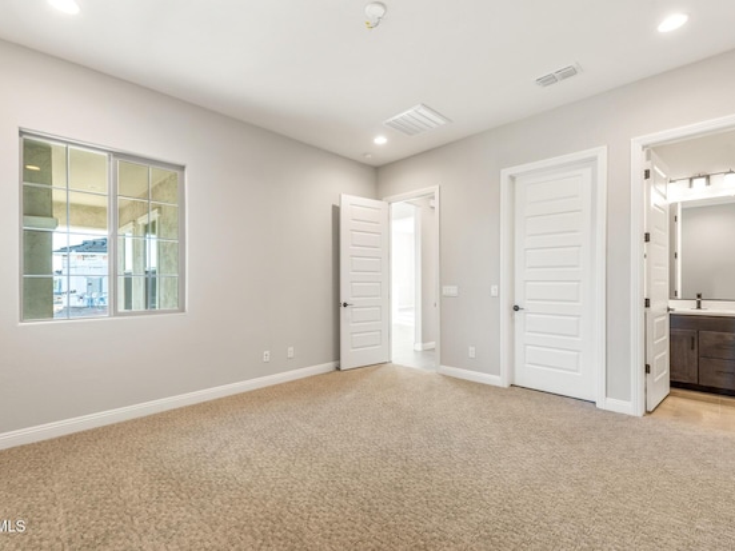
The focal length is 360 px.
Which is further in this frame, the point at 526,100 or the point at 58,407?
the point at 526,100

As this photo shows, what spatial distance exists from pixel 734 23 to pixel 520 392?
11.0 ft

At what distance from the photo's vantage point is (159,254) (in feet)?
11.2

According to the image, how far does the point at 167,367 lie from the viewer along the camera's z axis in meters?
3.29

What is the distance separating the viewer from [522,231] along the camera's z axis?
399 cm

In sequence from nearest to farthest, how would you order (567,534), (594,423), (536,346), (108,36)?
(567,534) < (108,36) < (594,423) < (536,346)

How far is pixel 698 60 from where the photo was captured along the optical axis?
288 cm

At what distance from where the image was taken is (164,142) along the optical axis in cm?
333

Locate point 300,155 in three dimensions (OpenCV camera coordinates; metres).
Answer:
(-0.84, -1.51, 4.47)

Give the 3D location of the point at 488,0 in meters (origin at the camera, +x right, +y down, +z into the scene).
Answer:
(0.76, -1.71, 2.23)

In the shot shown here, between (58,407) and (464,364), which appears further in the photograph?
(464,364)

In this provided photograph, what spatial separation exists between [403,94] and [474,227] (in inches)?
68.9

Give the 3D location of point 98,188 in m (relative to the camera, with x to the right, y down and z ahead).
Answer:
(-2.34, -0.75, 3.04)

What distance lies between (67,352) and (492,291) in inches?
160

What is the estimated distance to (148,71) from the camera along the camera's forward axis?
2.94m

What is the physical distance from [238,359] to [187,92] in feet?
8.77

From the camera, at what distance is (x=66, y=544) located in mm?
1600

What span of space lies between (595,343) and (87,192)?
15.6ft

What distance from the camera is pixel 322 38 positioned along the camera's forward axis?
256 cm

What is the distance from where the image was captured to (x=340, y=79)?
3089 mm

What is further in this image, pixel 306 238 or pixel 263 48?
pixel 306 238

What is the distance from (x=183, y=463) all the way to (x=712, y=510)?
9.95 ft

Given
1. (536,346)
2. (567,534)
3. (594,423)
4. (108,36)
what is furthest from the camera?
(536,346)
